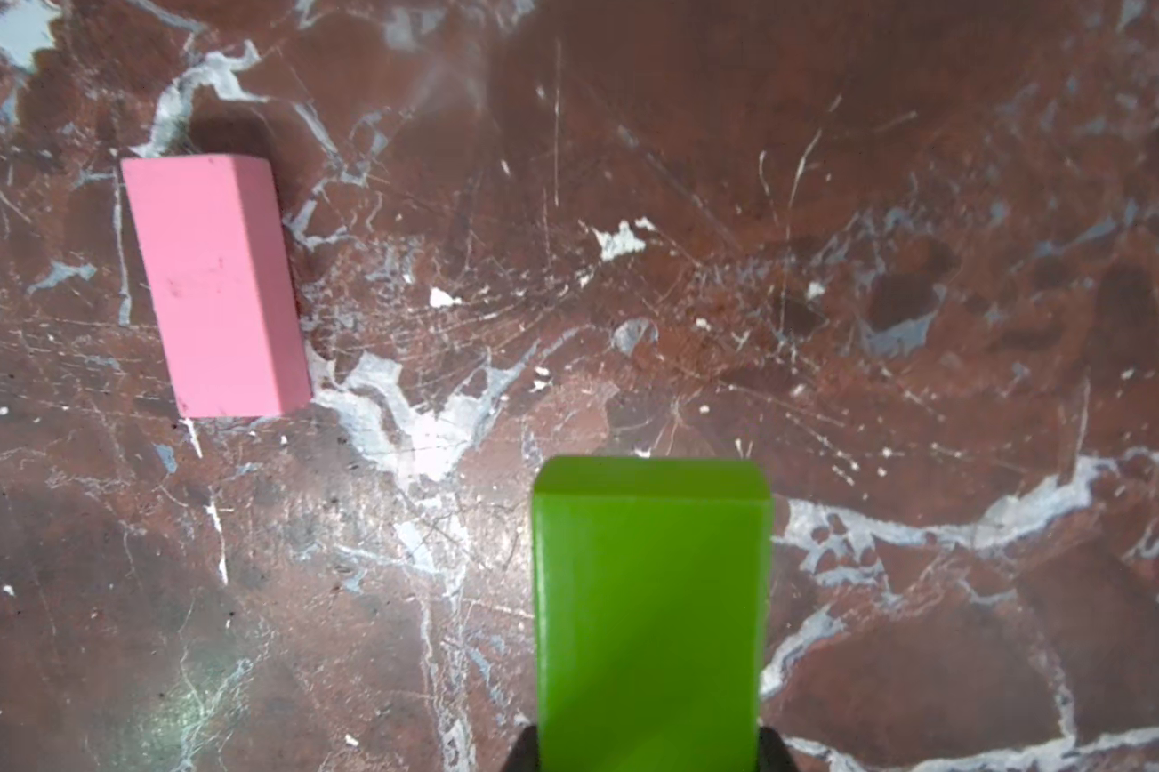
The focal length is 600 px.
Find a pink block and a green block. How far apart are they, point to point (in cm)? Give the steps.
Pink block: pixel (204, 203), depth ≈ 14.4 cm
Green block: pixel (648, 533), depth ≈ 7.3 cm
Offset in the image plane ≈ 12.2 cm
Depth offset = 14.4 - 7.3 = 7.1 cm
Straight-line distance = sqrt(offset in the image plane^2 + depth offset^2) = sqrt(12.2^2 + 7.1^2) = 14.1 cm
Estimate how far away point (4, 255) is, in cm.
16.6
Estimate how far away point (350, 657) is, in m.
0.193
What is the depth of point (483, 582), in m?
0.183
